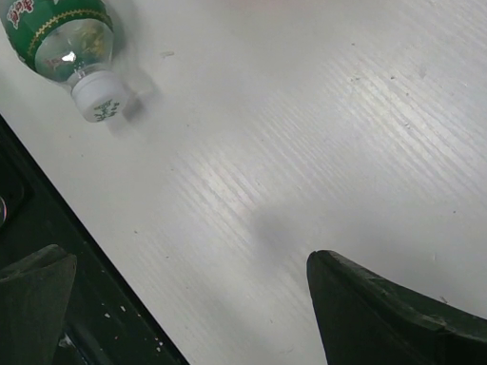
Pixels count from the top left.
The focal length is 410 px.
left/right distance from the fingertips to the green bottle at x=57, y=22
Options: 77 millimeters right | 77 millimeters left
77 millimeters left

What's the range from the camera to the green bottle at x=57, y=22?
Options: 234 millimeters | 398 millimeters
234 millimeters

